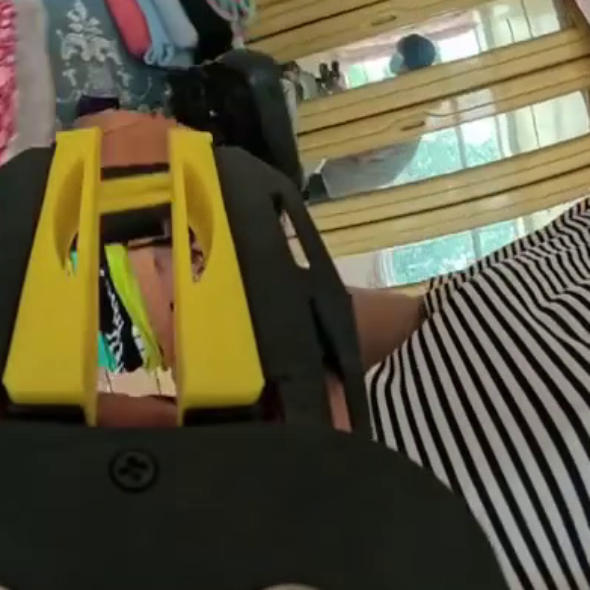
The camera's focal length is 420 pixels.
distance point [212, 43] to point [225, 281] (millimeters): 994
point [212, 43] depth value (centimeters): 87
